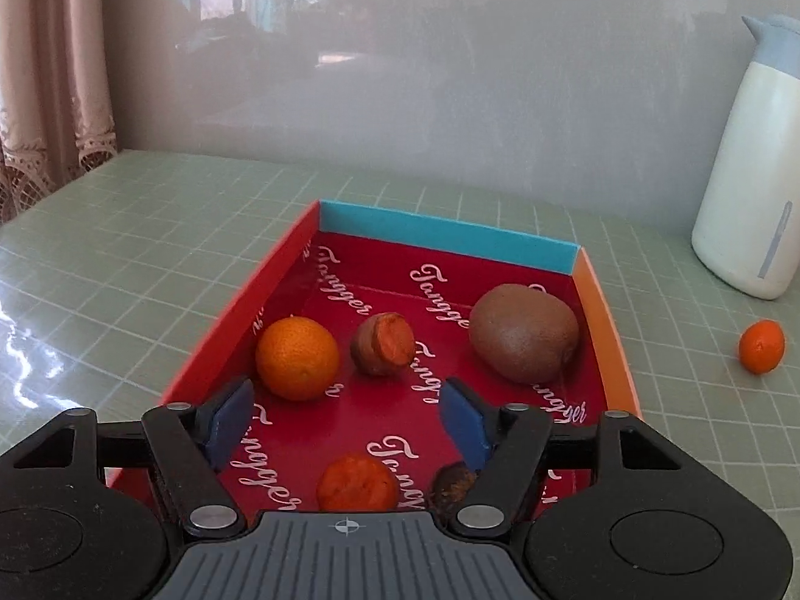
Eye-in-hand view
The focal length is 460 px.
<question>Someone behind the camera is looking at the small orange at column 298, row 359. Which way should they turn their head to see the brown fruit at column 525, row 332, left or right?</question>
<answer>right</answer>
<question>To place a cup beside the small orange at column 298, row 359 on the side away from the brown fruit at column 525, row 332, should it go left or right of the small orange at column 298, row 359 in the image?</question>
<answer>left</answer>
